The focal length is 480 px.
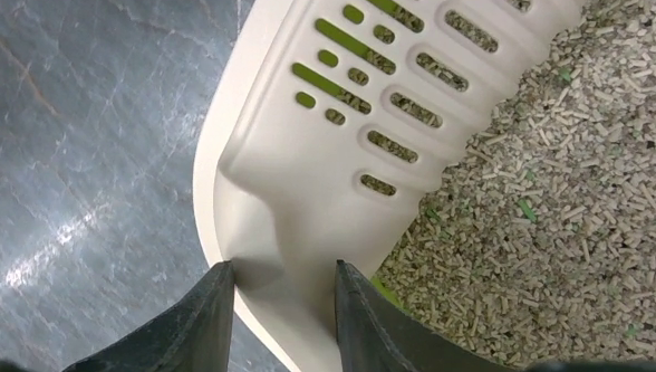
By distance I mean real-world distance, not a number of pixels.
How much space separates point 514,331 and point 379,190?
0.336 ft

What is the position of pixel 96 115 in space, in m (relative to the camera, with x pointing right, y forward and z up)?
(-0.131, 0.264, 0.040)

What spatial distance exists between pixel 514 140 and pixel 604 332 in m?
0.09

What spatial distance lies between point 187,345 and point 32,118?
25.5 cm

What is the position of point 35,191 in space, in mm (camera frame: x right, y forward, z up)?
(-184, 287, -3)

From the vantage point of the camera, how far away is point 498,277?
0.20 meters

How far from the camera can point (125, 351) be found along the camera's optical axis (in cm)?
7.9

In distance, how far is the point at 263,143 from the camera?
0.14 meters

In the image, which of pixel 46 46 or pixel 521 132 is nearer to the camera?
pixel 521 132

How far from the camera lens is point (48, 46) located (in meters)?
0.26

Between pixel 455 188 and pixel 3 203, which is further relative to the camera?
pixel 3 203

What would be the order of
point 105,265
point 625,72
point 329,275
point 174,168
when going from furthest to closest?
1. point 105,265
2. point 174,168
3. point 625,72
4. point 329,275

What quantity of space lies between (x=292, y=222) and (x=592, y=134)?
0.12 metres

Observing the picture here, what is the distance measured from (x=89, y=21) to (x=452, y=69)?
20.5 cm

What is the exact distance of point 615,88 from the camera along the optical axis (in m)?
0.18

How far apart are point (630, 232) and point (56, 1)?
0.960 feet

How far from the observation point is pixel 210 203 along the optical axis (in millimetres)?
159

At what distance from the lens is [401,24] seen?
134 mm

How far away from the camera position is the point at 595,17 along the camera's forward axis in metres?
0.17

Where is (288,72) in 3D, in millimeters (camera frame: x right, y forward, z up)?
(-11, 136, 32)

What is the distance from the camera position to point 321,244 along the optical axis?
14.7 centimetres

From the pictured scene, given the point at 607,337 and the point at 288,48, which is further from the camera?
the point at 607,337

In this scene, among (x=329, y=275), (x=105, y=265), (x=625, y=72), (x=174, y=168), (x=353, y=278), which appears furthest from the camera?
(x=105, y=265)
